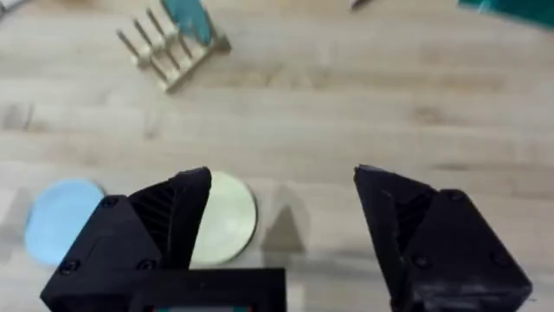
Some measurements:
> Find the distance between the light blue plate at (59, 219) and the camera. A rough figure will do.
The camera is separated from the light blue plate at (59, 219) by 0.42 metres.
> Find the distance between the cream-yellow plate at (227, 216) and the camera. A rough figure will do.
The camera is separated from the cream-yellow plate at (227, 216) by 0.40 metres.
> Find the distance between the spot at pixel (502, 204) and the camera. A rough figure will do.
The camera is separated from the spot at pixel (502, 204) by 0.38 metres.
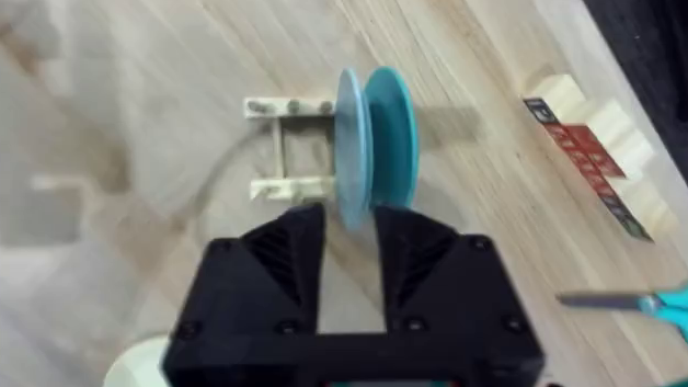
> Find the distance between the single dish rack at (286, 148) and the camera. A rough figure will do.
The camera is separated from the single dish rack at (286, 148) by 0.34 metres.
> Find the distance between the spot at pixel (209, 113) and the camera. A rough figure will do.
The camera is separated from the spot at pixel (209, 113) by 0.33 metres.
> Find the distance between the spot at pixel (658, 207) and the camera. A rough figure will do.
The camera is separated from the spot at pixel (658, 207) by 0.36 metres.
